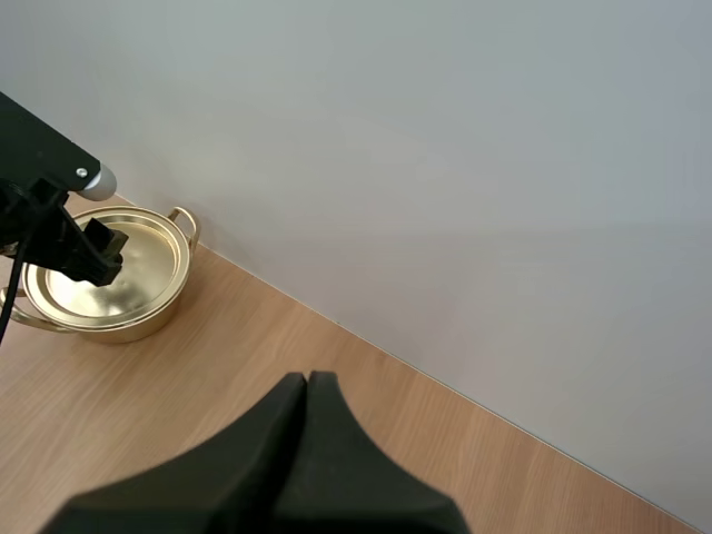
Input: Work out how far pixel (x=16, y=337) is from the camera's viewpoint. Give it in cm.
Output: 49.8 cm.
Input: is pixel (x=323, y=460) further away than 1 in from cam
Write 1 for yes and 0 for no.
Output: 1
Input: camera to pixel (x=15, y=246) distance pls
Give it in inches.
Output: 12.7 in.
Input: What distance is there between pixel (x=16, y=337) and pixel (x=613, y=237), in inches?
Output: 24.4 in.
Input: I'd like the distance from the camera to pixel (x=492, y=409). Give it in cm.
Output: 54.2 cm.
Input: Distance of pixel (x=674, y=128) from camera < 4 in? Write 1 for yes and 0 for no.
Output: 0
